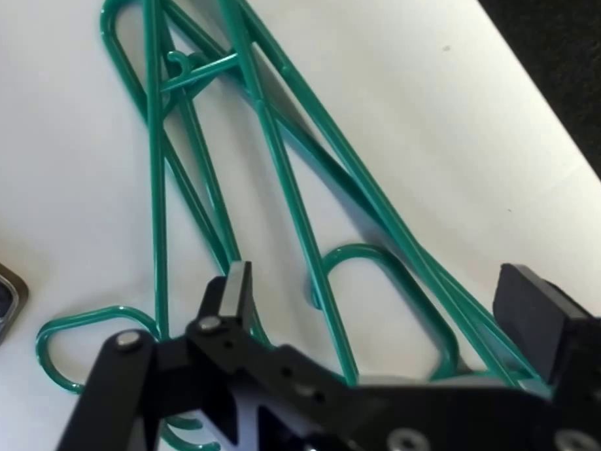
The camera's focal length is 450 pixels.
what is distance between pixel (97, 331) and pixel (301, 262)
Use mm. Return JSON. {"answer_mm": 164}
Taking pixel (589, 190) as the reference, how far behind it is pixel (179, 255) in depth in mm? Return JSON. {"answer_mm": 42}
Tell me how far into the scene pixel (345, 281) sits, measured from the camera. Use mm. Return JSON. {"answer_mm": 286}
